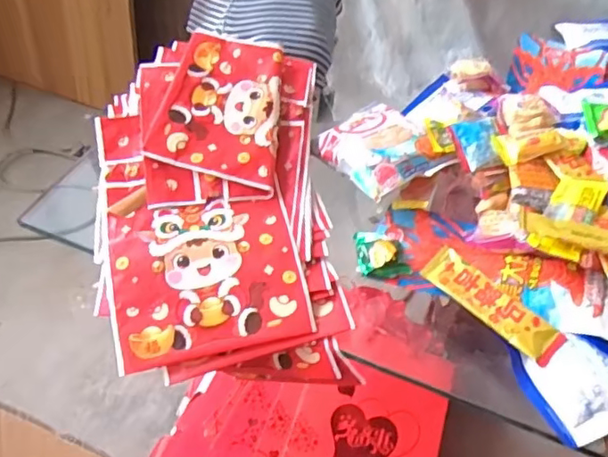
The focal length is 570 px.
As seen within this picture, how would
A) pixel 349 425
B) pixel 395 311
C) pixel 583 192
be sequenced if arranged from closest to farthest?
pixel 583 192 < pixel 349 425 < pixel 395 311

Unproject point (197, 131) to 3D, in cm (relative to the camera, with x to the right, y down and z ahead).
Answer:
(-9.1, -8.3, 49.0)

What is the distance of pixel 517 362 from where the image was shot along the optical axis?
406 millimetres

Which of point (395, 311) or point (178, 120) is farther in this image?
point (395, 311)

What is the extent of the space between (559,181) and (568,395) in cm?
19.5

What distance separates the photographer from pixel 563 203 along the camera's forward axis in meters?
0.471

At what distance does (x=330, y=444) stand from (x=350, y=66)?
28.54 inches

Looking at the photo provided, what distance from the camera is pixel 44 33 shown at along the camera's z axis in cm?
123.4

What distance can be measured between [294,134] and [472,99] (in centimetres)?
20.7

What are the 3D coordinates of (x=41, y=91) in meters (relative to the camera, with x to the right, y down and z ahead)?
(-0.603, -0.314, 1.316)

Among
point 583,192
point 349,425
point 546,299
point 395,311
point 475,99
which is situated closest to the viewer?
point 546,299

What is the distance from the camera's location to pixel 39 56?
1.282 metres

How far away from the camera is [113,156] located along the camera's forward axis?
0.489 meters

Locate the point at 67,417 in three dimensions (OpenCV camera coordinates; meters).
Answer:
(-0.345, 0.275, 0.836)

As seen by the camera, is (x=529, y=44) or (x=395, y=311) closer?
(x=529, y=44)

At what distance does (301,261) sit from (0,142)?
1.094m

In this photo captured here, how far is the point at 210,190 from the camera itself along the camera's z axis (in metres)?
0.478

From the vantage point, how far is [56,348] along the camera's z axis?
932mm

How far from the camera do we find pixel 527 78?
62.3 centimetres

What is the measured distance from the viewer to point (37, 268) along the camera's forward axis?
1.007 meters

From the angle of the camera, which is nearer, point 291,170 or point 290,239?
point 290,239

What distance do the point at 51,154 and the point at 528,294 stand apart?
3.515 ft

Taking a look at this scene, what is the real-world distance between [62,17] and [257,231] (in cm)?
96.7
